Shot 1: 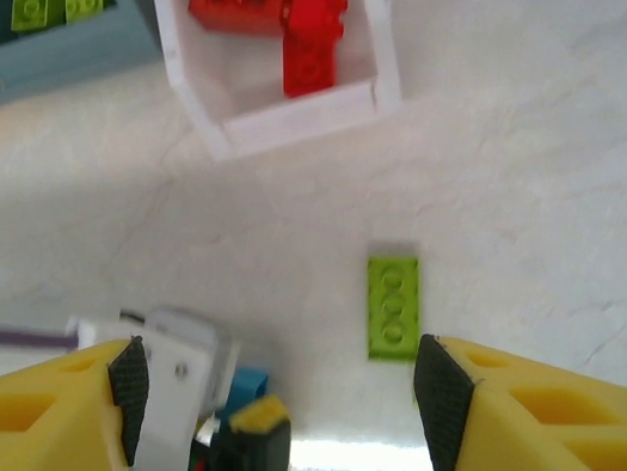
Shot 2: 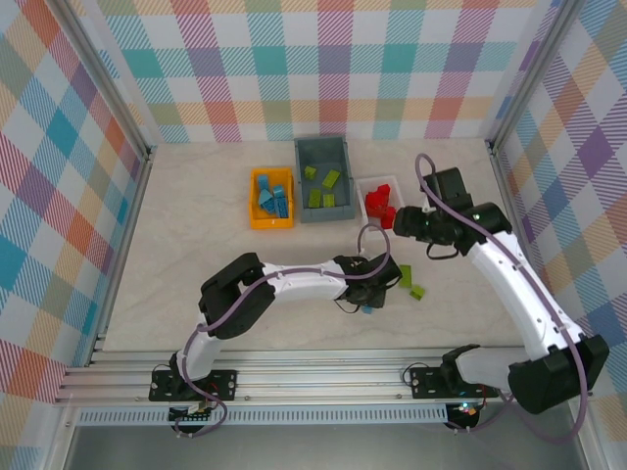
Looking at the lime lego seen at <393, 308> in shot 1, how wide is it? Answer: 3.0 centimeters.
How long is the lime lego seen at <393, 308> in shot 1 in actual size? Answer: 6.3 centimeters.
